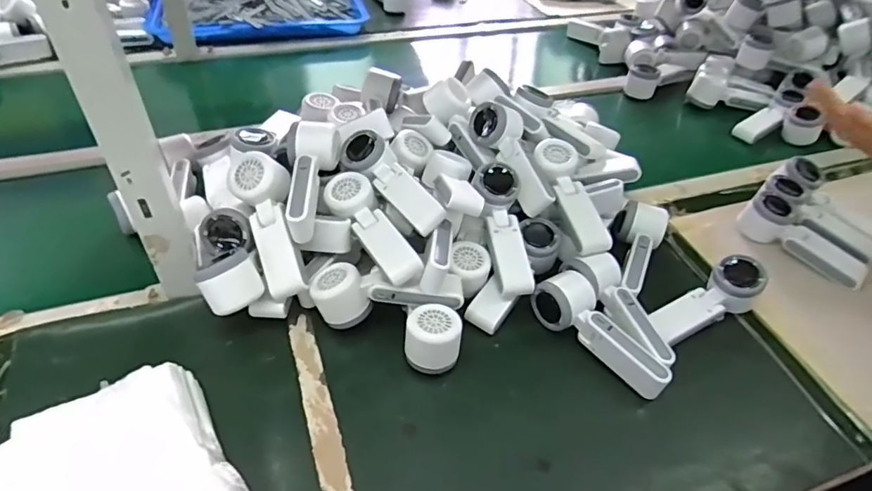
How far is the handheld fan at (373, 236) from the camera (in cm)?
60.4
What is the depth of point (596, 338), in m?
0.57
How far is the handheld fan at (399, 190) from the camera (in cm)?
62.6
